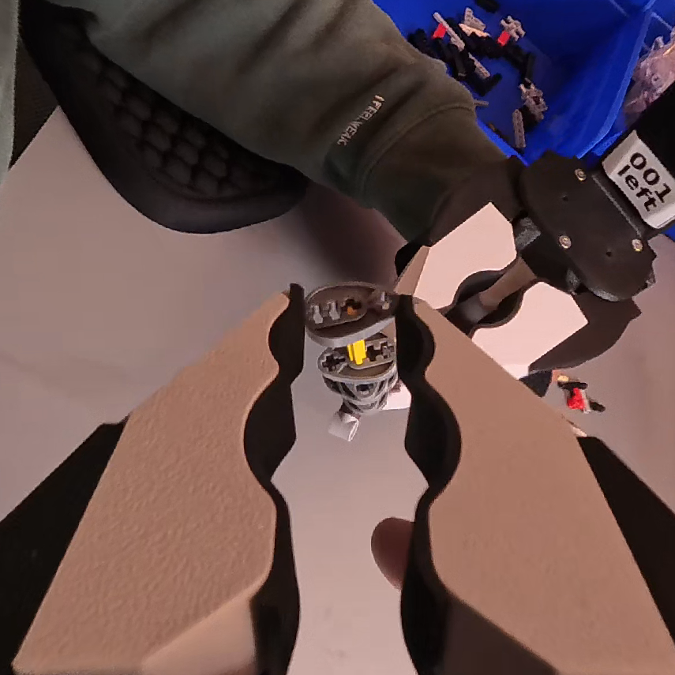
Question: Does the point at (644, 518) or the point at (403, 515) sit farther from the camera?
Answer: The point at (403, 515) is the more distant one.

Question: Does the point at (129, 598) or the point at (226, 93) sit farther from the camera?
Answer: The point at (226, 93) is the more distant one.

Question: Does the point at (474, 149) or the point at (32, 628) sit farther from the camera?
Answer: The point at (474, 149) is the more distant one.

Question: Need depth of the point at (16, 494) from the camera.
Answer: Somewhere near 25.7 cm.

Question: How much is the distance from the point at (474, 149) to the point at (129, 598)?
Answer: My estimate is 31.1 cm.

